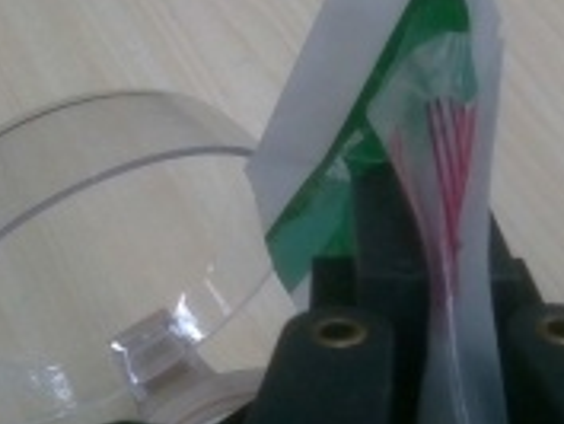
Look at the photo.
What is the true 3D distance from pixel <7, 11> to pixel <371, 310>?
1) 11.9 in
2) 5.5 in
1

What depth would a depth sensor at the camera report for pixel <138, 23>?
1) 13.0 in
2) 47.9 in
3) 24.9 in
1

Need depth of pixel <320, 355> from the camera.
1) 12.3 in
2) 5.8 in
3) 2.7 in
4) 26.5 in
3

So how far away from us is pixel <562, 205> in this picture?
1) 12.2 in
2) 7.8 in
1

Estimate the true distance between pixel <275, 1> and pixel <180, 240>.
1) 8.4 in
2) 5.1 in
2

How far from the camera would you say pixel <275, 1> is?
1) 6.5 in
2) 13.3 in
2

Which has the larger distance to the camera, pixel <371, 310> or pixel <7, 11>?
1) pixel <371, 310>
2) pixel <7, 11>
2

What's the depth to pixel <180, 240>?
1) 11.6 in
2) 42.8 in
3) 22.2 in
1

